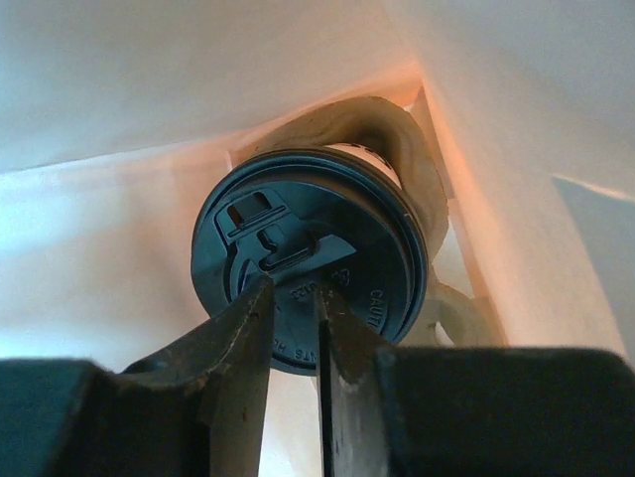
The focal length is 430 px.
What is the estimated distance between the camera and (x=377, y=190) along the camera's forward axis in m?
0.154

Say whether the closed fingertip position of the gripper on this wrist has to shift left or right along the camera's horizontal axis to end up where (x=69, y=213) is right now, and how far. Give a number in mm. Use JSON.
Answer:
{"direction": "left", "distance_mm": 118}

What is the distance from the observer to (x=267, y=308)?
0.452 ft

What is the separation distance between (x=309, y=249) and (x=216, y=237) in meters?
0.036

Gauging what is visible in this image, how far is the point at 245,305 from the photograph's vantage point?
115 mm

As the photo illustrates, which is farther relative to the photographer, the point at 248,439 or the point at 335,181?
the point at 335,181

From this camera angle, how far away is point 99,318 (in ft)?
0.721

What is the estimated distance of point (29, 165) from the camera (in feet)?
0.685

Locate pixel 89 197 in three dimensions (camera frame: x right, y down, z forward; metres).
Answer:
(-0.119, -0.022, 0.219)

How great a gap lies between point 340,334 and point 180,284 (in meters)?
0.170

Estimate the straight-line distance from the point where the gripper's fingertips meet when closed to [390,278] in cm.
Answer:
3.6

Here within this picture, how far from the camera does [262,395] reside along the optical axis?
12.8 cm

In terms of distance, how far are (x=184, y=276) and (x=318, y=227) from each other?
11.7 centimetres

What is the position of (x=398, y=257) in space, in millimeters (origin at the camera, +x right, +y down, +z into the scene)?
(29, 7, 153)

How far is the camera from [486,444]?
3.0cm

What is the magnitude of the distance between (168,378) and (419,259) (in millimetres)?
111

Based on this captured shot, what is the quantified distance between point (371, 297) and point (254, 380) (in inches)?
2.40

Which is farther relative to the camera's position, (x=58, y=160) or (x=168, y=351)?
(x=58, y=160)

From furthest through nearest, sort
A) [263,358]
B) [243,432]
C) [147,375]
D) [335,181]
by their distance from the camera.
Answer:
[335,181] → [263,358] → [243,432] → [147,375]

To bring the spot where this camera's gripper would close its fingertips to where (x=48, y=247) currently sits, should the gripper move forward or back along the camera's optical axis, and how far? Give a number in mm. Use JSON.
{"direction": "forward", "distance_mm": 59}

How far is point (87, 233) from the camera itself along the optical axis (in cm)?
21.8

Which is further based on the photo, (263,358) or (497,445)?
(263,358)

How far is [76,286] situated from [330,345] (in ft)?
0.583

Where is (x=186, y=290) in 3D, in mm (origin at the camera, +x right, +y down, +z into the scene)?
(-76, 30, 243)

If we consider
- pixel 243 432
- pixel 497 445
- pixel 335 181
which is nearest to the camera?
pixel 497 445

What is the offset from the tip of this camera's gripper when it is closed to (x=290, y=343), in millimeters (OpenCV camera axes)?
(-1, 21, 5)

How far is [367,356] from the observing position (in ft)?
0.267
